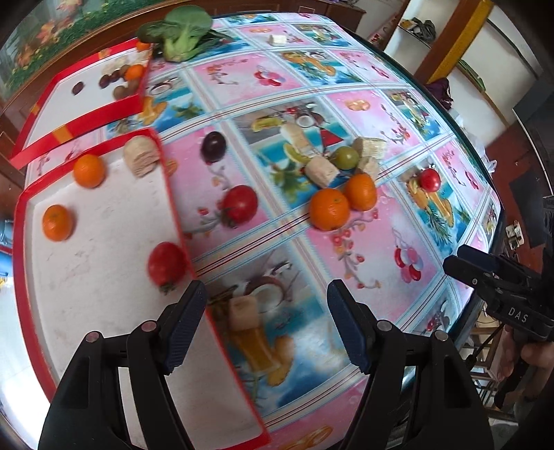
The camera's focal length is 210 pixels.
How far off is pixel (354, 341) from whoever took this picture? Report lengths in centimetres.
7 cm
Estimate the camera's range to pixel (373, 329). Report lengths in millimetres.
70 mm
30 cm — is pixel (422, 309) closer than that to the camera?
yes
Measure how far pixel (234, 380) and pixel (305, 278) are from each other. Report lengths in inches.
4 in
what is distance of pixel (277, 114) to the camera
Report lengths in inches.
9 in
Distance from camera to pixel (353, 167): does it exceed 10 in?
no
